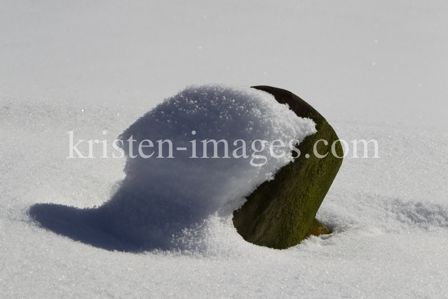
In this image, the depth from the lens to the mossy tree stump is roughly 0.78 m.
